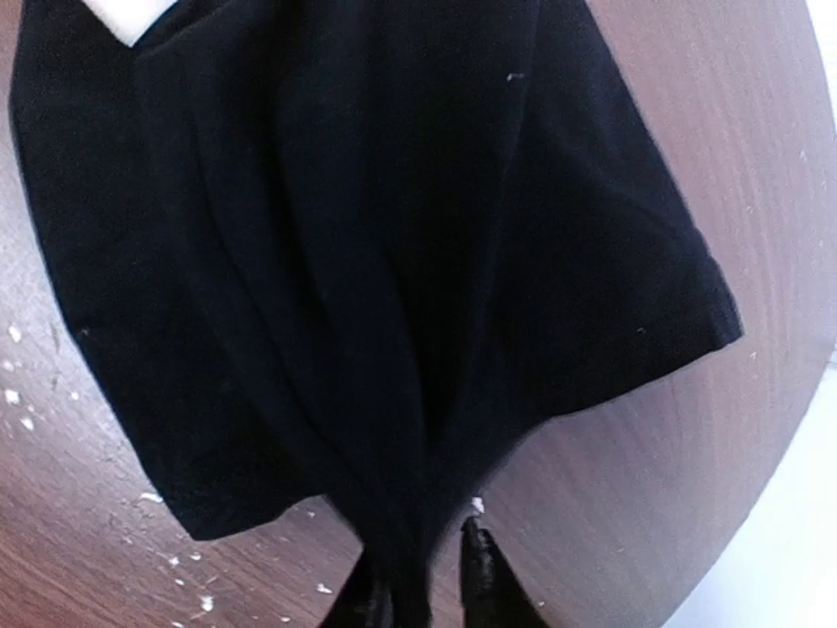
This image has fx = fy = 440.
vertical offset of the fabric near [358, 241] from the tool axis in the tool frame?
I'd say 59 mm up.
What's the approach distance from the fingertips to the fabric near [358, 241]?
Still 45 mm.
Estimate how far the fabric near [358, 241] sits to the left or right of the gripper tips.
Just about 18 mm left.
